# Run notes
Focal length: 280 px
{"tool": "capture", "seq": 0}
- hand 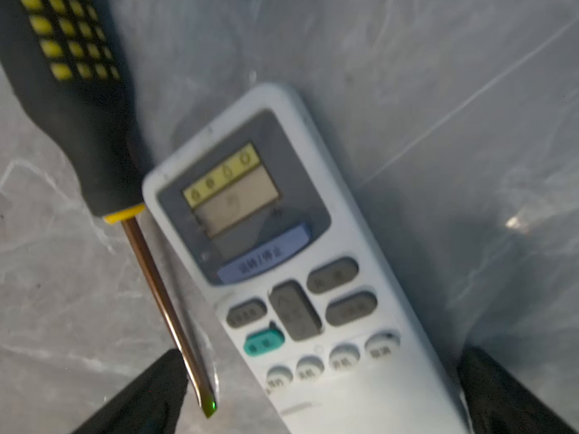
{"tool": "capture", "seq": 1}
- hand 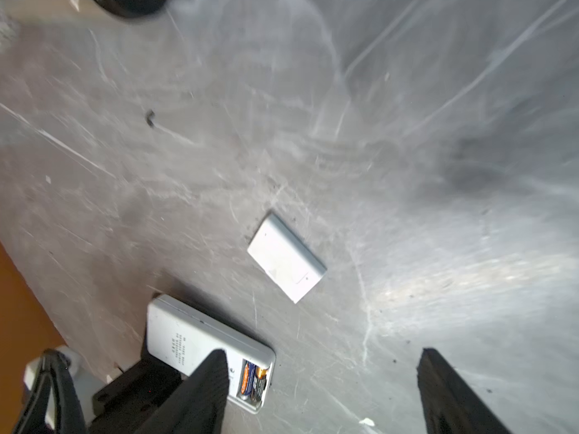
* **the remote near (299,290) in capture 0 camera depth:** 89 mm.
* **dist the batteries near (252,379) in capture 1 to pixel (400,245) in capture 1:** 178 mm.
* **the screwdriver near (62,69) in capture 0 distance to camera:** 87 mm.
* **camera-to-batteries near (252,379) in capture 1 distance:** 248 mm.
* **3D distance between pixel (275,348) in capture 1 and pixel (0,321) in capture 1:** 628 mm.
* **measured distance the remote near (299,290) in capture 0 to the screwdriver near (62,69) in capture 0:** 92 mm.
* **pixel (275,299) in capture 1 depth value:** 218 mm.
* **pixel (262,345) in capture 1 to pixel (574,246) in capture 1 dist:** 219 mm.
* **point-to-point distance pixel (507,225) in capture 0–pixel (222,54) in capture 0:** 100 mm.
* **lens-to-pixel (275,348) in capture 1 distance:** 242 mm.
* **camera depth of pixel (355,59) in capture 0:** 77 mm.
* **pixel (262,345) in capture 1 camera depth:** 247 mm.
